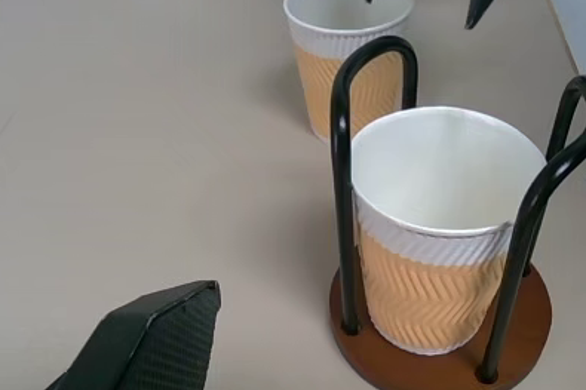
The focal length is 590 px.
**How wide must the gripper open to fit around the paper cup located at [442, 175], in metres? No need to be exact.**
0.06 m.

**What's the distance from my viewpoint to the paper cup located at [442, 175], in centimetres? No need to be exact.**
25 cm.

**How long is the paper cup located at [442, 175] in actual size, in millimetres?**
100 mm.

